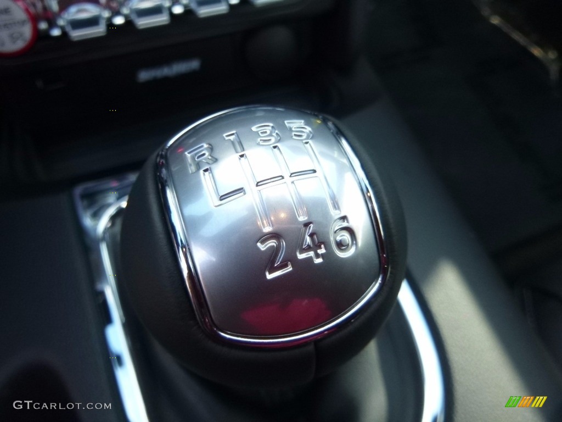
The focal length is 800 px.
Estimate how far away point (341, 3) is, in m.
0.205
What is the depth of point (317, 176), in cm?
15.1
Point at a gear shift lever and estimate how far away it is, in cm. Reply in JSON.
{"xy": [262, 248], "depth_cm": 14.4}
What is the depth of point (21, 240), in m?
0.187
